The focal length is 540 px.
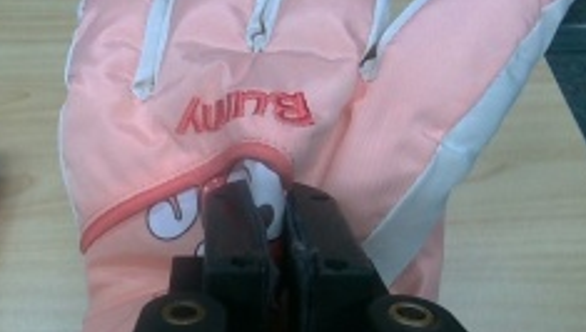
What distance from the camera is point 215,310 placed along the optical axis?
0.226 feet

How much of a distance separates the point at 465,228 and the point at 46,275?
0.189 metres

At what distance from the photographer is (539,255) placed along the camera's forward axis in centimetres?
24.7

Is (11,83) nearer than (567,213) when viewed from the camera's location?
No

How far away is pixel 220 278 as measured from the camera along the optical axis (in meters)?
0.075

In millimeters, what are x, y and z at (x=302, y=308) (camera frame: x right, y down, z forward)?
(1, 21, 78)

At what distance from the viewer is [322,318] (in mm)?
78

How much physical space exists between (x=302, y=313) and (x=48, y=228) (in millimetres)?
202

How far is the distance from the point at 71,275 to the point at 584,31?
132.3 cm

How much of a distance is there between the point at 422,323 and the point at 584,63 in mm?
1309

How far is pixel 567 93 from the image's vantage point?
1.171m

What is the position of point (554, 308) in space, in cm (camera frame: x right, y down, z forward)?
(10.4, 5.8, 23.2)

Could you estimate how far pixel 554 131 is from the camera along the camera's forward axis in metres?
0.293

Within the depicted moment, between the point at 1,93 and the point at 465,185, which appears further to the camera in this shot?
the point at 1,93

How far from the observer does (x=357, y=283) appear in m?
0.077

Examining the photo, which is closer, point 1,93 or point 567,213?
point 567,213

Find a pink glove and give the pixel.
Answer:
(270, 131)

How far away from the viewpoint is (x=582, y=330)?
0.226 meters
